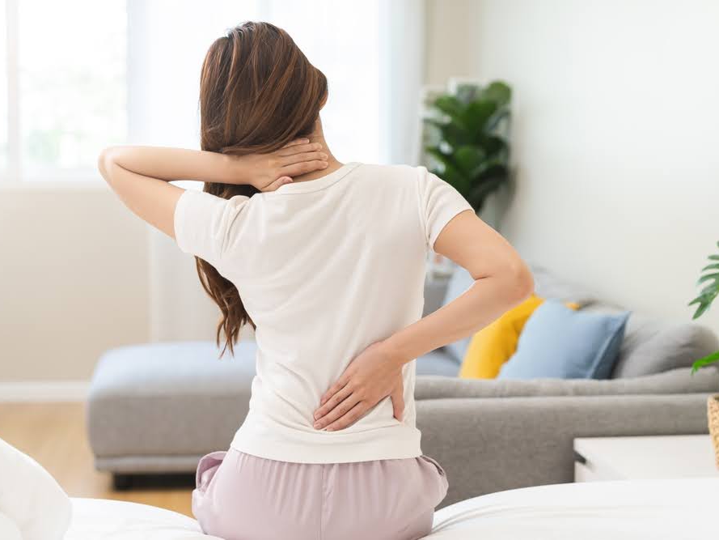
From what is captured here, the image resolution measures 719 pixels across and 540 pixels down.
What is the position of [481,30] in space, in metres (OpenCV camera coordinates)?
(0.67, -1.32, 5.29)

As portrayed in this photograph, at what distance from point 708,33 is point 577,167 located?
1154mm

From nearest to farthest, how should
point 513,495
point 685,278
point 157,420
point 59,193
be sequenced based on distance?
point 513,495 → point 685,278 → point 157,420 → point 59,193

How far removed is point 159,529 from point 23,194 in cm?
400

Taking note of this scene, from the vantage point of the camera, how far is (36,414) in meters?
4.89

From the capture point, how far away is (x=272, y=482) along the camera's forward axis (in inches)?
52.4

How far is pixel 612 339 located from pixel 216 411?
1.47 metres

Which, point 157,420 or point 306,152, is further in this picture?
point 157,420

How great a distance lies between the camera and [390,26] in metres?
5.27

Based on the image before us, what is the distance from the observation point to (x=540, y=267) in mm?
4065

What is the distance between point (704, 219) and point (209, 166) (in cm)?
177

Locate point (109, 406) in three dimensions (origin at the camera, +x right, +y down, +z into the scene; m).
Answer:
(-0.91, 0.50, 3.49)

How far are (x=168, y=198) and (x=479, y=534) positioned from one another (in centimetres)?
67

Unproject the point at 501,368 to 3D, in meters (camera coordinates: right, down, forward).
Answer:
(0.47, 0.33, 3.17)

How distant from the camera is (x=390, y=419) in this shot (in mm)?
1372

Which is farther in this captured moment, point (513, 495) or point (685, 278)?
point (685, 278)

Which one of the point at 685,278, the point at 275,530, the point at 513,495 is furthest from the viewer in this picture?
the point at 685,278

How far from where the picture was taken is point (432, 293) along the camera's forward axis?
459 cm

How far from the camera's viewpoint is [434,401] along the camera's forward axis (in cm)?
238

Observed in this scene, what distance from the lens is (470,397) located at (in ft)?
8.03

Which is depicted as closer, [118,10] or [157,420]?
[157,420]

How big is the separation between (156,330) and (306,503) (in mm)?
3998

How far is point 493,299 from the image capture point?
1348 millimetres
